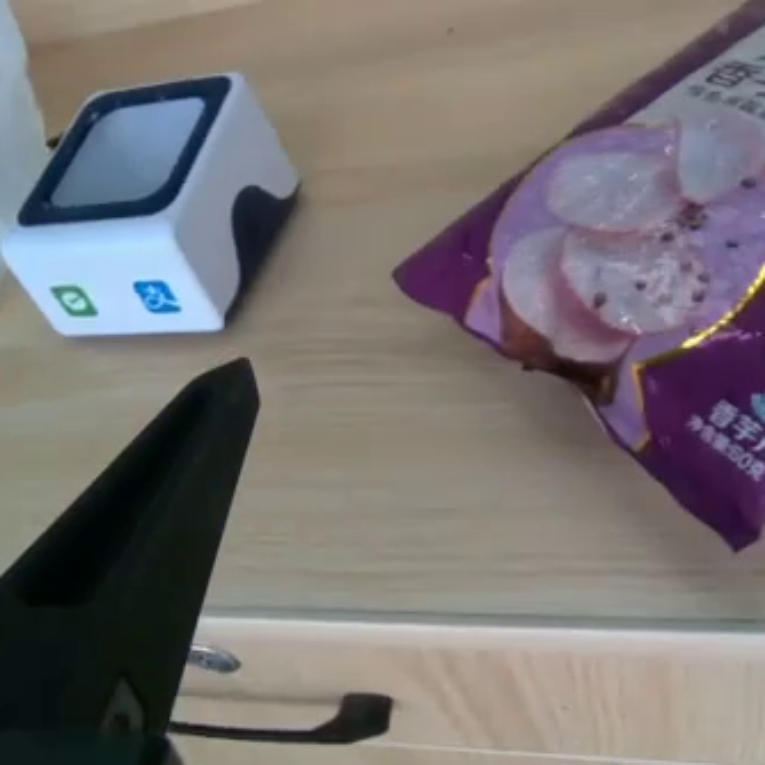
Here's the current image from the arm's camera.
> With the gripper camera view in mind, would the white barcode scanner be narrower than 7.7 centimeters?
no
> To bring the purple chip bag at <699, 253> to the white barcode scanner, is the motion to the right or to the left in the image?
left
